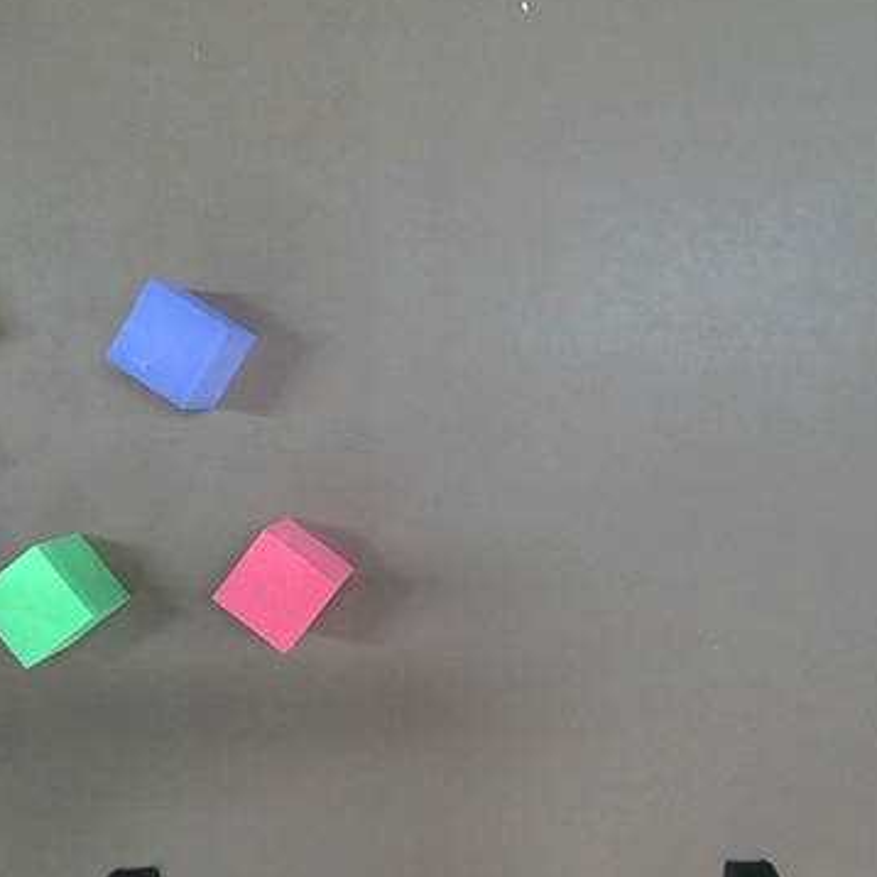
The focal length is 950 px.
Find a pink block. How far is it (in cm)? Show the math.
Position in the image: (287, 574)
Edge pixels: (249, 625), (315, 540)
Span in the image = sqrt((315 - 249)**2 + (625 - 540)**2) = 108 px
Actual span ~ 7.1 cm
Distance from the camera = focal length * actual span / span in the image = 950 * 7.1 / 108 = 62.5 cm
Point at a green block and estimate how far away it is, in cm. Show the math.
Position in the image: (57, 591)
Edge pixels: (0, 636), (98, 559)
Span in the image = sqrt((98 - 0)**2 + (636 - 559)**2) = 125 px
Actual span ~ 8.0 cm
Distance from the camera = focal length * actual span / span in the image = 950 * 8.0 / 125 = 60.8 cm
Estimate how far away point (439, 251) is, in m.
0.641
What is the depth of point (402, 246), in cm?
64.1
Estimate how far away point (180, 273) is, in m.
0.649
